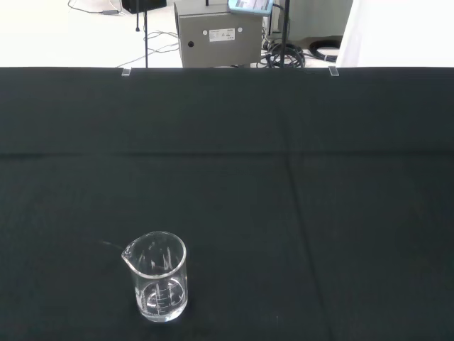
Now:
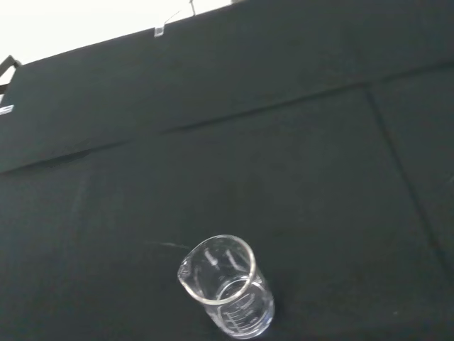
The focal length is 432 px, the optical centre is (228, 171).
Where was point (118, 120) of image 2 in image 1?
[75, 135]
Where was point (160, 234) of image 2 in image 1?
[99, 232]
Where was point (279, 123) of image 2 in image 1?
[215, 167]
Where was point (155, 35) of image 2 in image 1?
[122, 74]
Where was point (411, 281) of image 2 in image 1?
[292, 296]
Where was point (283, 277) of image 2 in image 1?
[198, 280]
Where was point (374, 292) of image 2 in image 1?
[265, 300]
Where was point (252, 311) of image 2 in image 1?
[173, 294]
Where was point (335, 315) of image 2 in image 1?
[234, 313]
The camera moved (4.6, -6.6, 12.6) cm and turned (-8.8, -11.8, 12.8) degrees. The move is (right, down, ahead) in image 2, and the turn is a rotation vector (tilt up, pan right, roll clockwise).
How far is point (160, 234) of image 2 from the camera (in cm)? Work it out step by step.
In image 1: (99, 232)
Lens distortion: small
With the camera's turn undone = (99, 232) rotated by (8.8, 11.8, -12.8) degrees = (201, 181)
Shift in y = 181 - 234 = -53 px
Pixels from centre = 181 - 171 = 10 px
Depth = (focal length · move down - pixels from centre · move ahead) / shift = (432 · (-6.6) - 10 · 12.6) / (-53) = (-2851.2 - 126) / (-53) = -2977.2 / (-53) = 56.2 cm
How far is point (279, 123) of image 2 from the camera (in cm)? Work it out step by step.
In image 1: (215, 167)
Lens distortion: small
With the camera's turn undone = (215, 167) rotated by (8.8, 11.8, -12.8) degrees = (296, 93)
Shift in y = 93 - 123 = -30 px
Pixels from centre = 93 - 171 = -78 px
Depth = (focal length · move down - pixels from centre · move ahead) / shift = (432 · (-6.6) - (-78) · 12.6) / (-30) = (-2851.2 - (-982.8)) / (-30) = -1868.4 / (-30) = 62.3 cm
